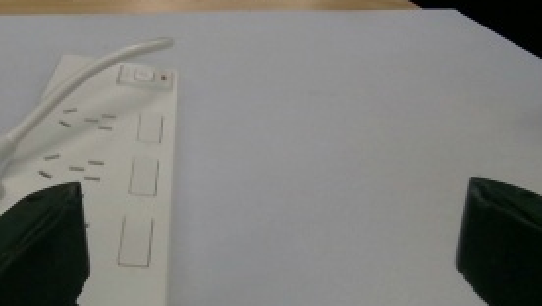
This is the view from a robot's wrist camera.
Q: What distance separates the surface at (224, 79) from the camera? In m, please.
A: 0.378
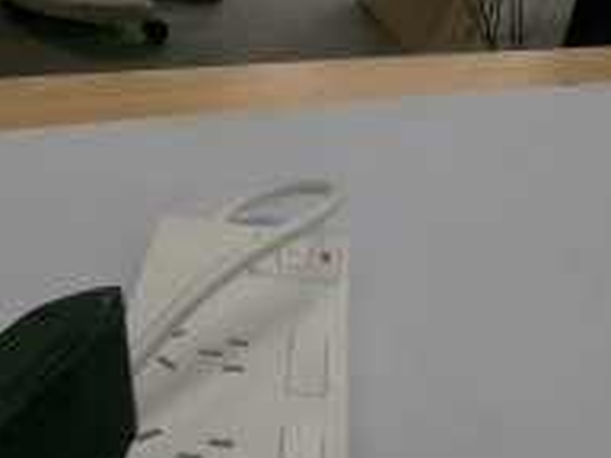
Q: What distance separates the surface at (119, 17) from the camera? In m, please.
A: 1.893
